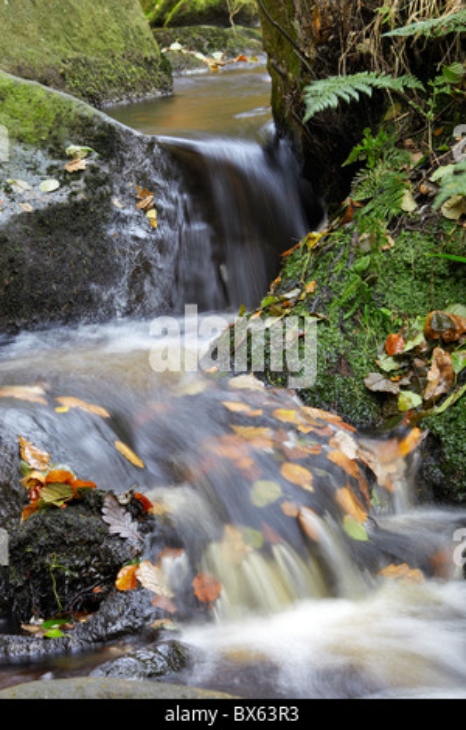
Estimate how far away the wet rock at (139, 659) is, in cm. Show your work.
Edges: (90, 675), (181, 645)
Actual size ≈ 31.1 cm
Size in pixels = √((181 - 90)² + (675 - 645)²) = 96 px
Focal length ≈ 630 px
Distance = focal length × actual size / size in pixels = 630 × 31.1 / 96 = 204.1 cm
